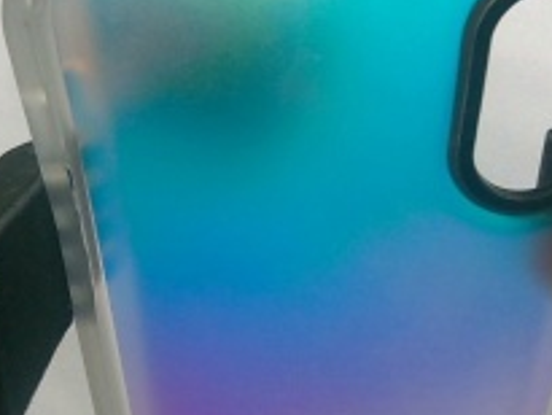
[request] Estimate how far from the lens the spot at pixel <6, 405> is. No need to be exact.
[reply] I'd estimate 8 cm.
[request] Estimate how far from the lens the spot at pixel <340, 60> is. No need to be exact.
[reply] I'd estimate 7 cm.
[request] Estimate how far from the lens the translucent phone case located at <348, 246> is. No need to be exact.
[reply] I'd estimate 8 cm.
[request] Estimate how far from the lens the spot at pixel <87, 211> is. No need to be exact.
[reply] I'd estimate 8 cm.
[request] Estimate how far from the lens the spot at pixel <144, 394> is. No need to be exact.
[reply] I'd estimate 9 cm.
[request] Estimate how far from the lens the spot at pixel <249, 55> is. No need to be exact.
[reply] I'd estimate 7 cm.
[request] What is the distance between the camera and the spot at pixel <197, 346>? No need to be exact.
[reply] It's about 9 cm away.
